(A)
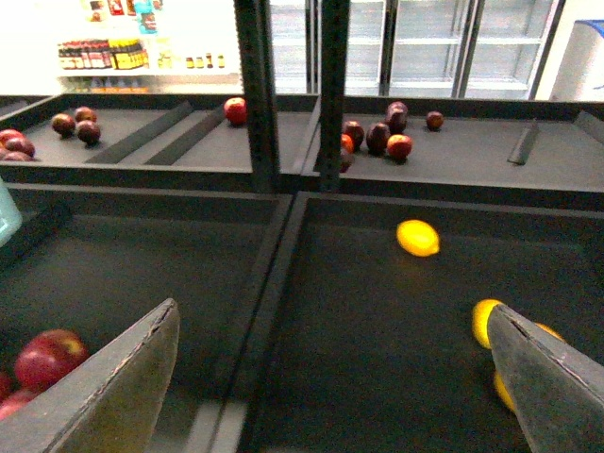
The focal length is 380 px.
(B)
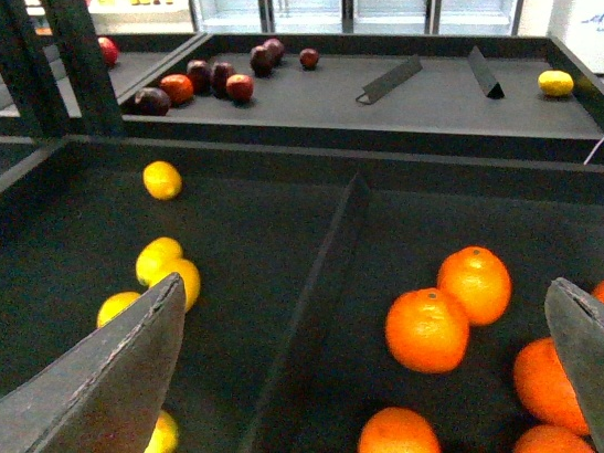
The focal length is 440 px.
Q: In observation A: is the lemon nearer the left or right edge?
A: Right
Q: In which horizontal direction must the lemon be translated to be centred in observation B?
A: Right
